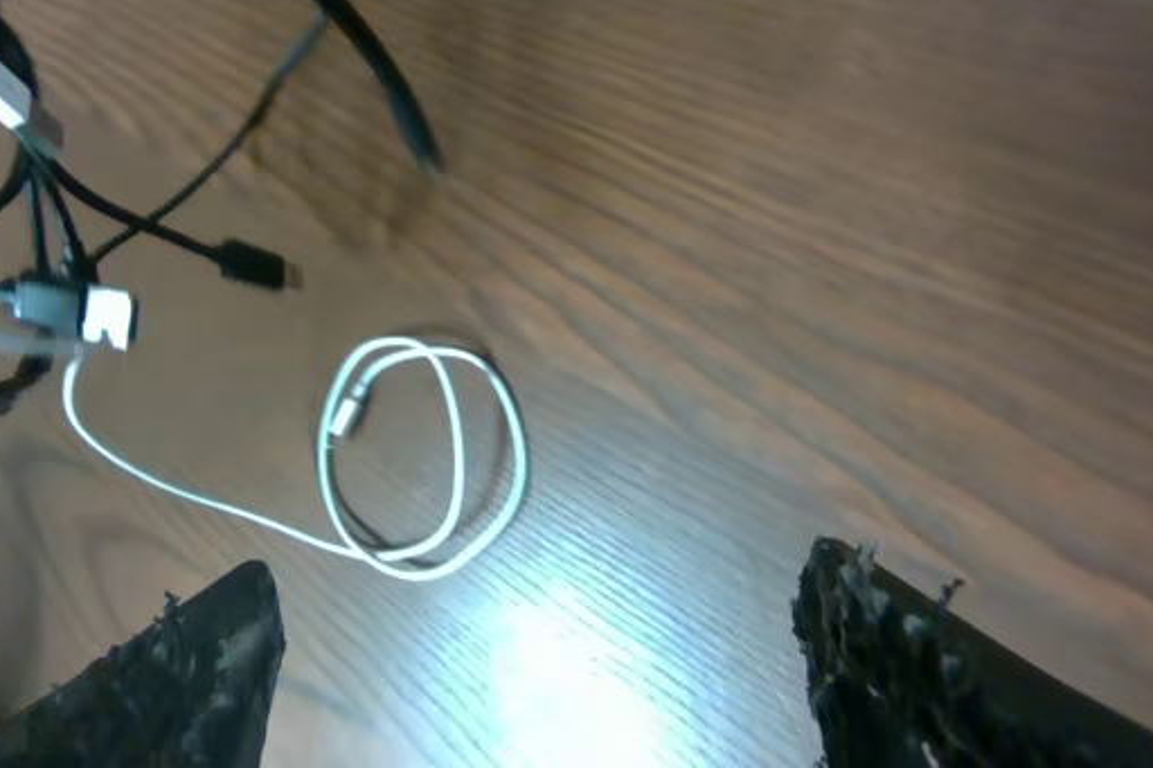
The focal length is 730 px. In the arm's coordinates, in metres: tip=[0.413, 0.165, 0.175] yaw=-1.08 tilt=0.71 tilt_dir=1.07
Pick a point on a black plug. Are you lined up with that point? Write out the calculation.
Black plug: at (251, 264)
Going straight down, the gripper lands at: (741, 528)
Offset right in the picture ≈ -0.238 m
Offset up in the picture ≈ 0.124 m
Picture right, in the arm's axes = (cos(yaw), sin(yaw)) = (cos(-1.08), sin(-1.08)) = (0.471, -0.882)
Picture up, in the arm's axes = (-sin(yaw), cos(yaw)) = (0.882, 0.471)
Move = offset right × picture right + offset up × picture up = -0.238 × (0.471, -0.882) + 0.124 × (0.882, 0.471) = (-0.003, 0.268) m
New position = tip + move = (0.413, 0.165) + (-0.003, 0.268) = (0.410, 0.433) m
Distance to move = √((-0.003)² + 0.268²) = 0.268 m
Lined up (within 0.02 m)? 0.268 ≥ 0.02, so no
